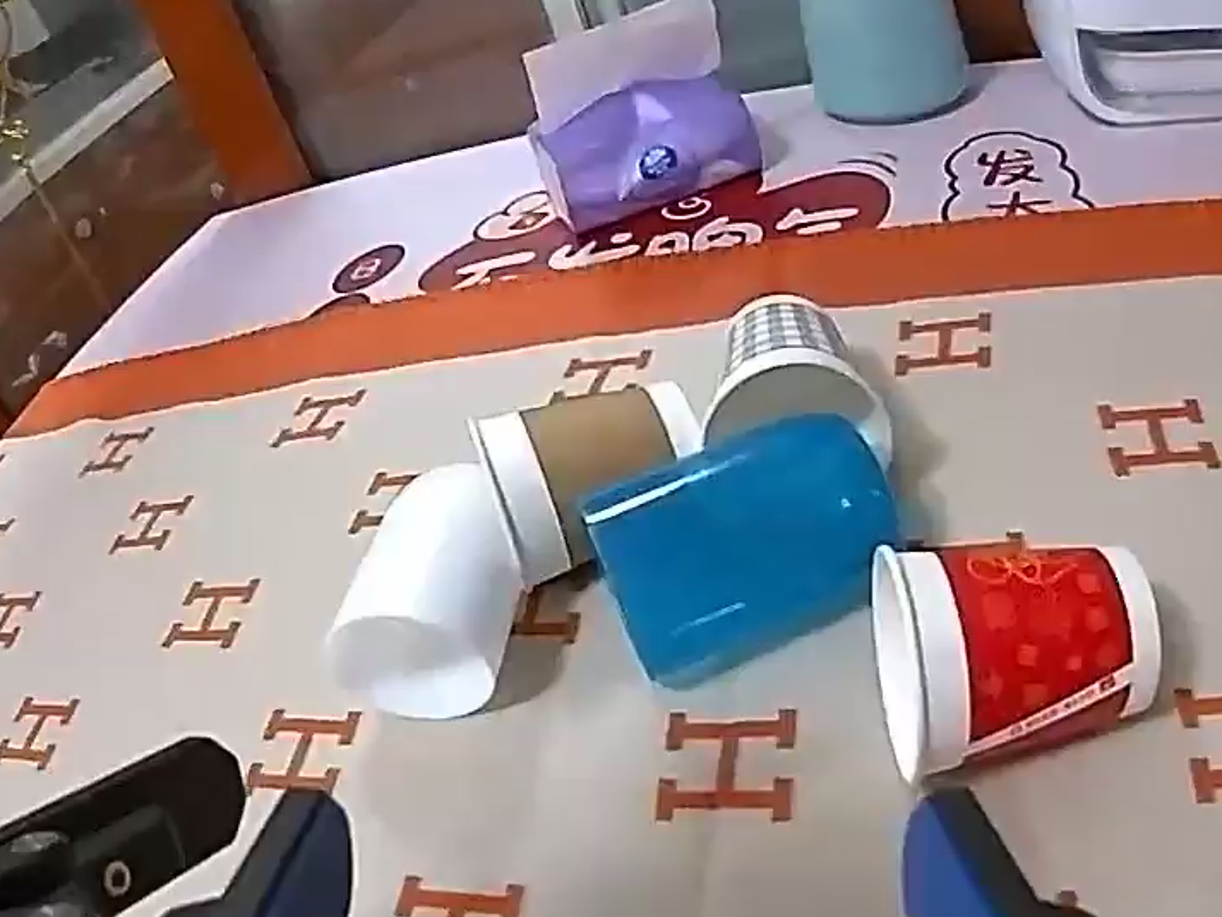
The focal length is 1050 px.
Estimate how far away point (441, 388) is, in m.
0.566
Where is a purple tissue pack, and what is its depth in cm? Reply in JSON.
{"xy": [645, 143], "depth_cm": 63.0}
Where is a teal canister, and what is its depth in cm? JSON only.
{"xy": [883, 41], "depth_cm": 62.1}
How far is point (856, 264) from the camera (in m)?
0.538
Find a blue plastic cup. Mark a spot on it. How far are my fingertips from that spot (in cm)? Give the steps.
Where the fingertips would meet: at (634, 819), depth ~ 12.9 cm
Blue plastic cup: at (741, 545), depth ~ 34.4 cm
Ahead = object depth - fingertip depth = 34.4 - 12.9 = 21.5 cm
Right of the fingertips ~ 3.7 cm
Down from the fingertips ~ -3.1 cm
Straight-line distance = sqrt(ahead**2 + right**2 + down**2) = sqrt(21.5**2 + 3.7**2 + (-3.1)**2) = 22.0 cm
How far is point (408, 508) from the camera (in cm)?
40.0
